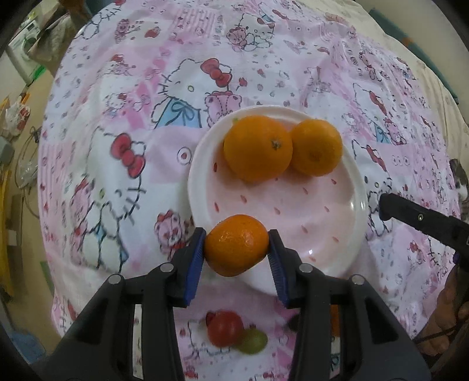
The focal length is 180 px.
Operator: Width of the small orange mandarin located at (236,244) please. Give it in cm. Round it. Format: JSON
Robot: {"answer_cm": 4}
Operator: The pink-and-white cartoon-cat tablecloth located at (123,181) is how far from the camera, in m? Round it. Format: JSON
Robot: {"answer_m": 0.14}
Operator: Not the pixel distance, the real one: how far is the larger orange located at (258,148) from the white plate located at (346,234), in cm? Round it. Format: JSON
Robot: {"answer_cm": 14}
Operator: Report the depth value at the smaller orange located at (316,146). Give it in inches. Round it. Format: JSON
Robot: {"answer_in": 6}
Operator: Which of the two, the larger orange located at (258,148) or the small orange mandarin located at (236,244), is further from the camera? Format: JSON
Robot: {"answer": "larger orange"}
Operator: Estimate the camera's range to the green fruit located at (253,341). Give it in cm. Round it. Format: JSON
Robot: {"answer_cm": 12}
